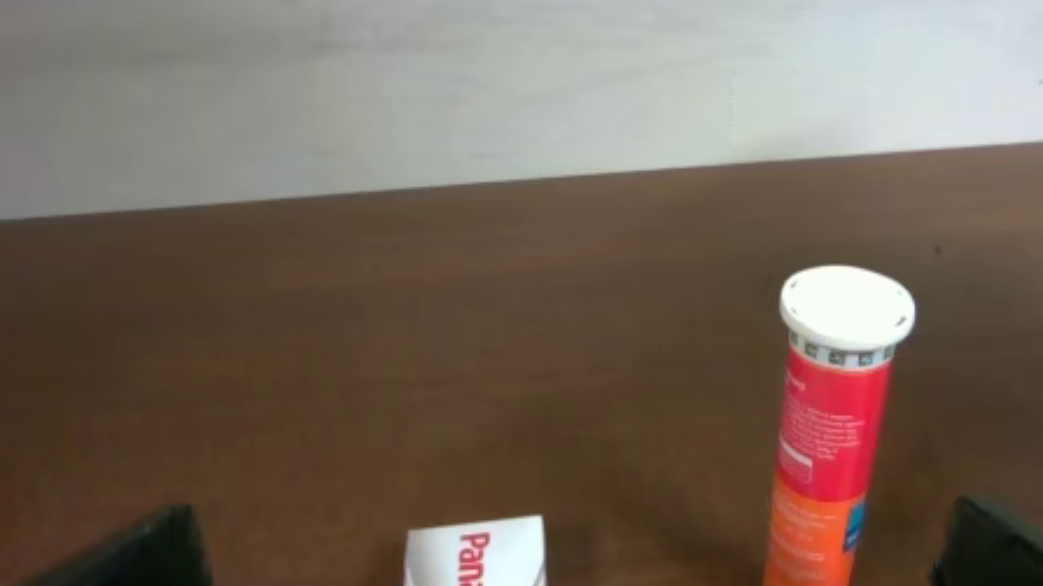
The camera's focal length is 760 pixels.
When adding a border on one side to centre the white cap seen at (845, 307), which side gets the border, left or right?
Right.

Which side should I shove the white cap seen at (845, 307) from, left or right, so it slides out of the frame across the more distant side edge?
Right.

